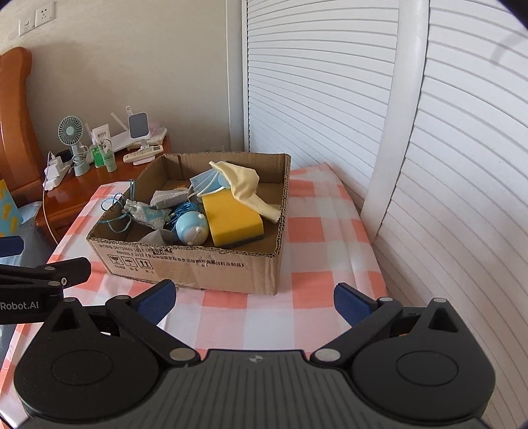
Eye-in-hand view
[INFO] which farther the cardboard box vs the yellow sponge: the yellow sponge
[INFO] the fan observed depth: 59 cm
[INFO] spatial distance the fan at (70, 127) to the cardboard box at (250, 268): 79 cm
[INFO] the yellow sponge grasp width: 7 cm
